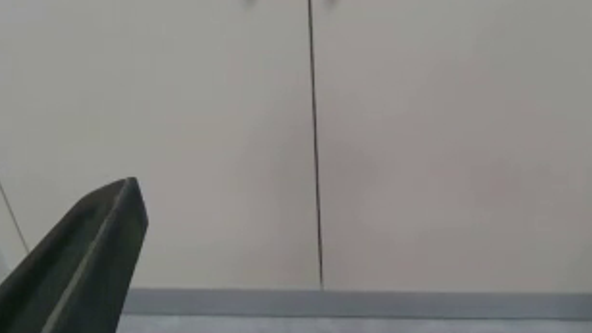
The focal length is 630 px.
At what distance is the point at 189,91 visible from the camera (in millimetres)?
738

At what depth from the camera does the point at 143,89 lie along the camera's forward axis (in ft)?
2.433

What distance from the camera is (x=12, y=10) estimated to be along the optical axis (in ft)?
2.283

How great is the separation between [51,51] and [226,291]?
17.68 inches

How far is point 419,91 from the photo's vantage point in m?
0.717

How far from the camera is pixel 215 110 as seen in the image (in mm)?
751

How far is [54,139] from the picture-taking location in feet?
2.577

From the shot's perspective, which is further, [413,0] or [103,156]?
[103,156]

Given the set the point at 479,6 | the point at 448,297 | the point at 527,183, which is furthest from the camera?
the point at 448,297

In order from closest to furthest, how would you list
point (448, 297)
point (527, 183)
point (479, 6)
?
point (479, 6)
point (527, 183)
point (448, 297)

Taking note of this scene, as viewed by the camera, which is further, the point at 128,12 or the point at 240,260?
the point at 240,260

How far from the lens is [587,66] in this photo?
2.246ft

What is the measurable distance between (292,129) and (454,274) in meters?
0.327

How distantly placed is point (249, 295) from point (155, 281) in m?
0.155

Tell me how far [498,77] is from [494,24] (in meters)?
0.064

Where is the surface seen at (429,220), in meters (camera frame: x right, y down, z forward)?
(0.178, 0.073, 0.827)

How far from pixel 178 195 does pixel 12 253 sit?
0.269m

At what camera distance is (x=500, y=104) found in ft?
2.358

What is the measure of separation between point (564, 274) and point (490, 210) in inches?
6.63

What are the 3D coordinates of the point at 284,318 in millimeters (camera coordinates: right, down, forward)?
(-19, 252, 1019)

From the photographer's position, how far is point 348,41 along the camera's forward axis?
69.1 cm

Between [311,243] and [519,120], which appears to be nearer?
[519,120]

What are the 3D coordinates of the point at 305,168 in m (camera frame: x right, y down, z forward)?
(0.013, 0.004, 0.790)
